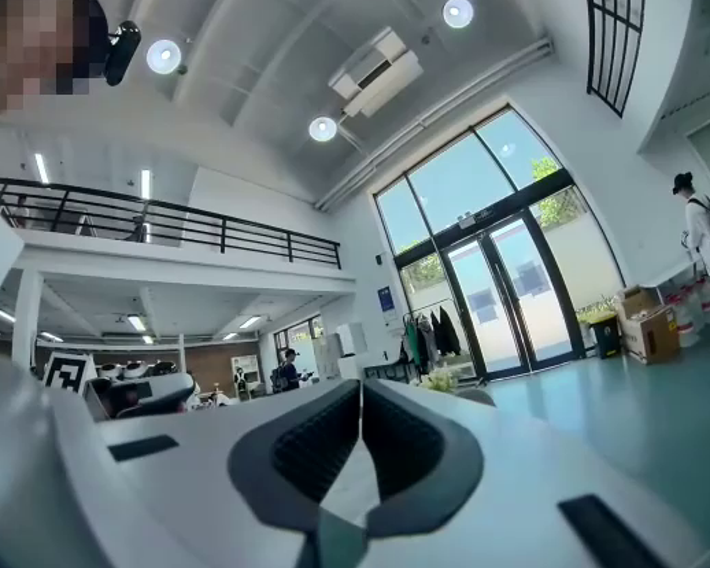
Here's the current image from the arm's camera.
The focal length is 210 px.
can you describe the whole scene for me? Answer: a dark two-fingered gripper is in the foreground, inside a bright, high-ceilinged room with white walls and a greenish floor. there are tall glass doors with clothes hanging on a rack beside them, and cardboard boxes off to the right. a balcony with a black railing runs along the left, and a few people are around the room.
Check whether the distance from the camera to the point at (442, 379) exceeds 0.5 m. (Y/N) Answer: Y
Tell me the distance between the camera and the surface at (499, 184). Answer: 2.98 m
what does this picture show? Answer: it's a wide-angle view past a dark gripper into a big white room with tall glass doors, an upper balcony and a few people in the background.
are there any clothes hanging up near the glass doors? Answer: yes, on a rack
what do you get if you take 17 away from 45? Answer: 45 minus 17 is 28.
